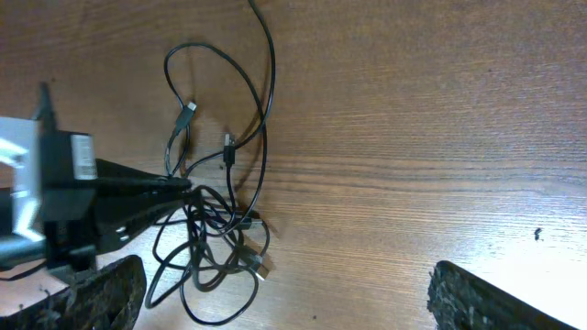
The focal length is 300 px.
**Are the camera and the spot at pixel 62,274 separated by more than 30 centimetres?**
No

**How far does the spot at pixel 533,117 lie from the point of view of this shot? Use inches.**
8.7 inches

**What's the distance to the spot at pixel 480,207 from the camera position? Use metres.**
0.247 metres

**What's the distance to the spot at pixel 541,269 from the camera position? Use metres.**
0.242 metres

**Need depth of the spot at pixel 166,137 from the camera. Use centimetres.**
34.1 centimetres

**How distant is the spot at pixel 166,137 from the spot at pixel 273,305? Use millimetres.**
230 millimetres

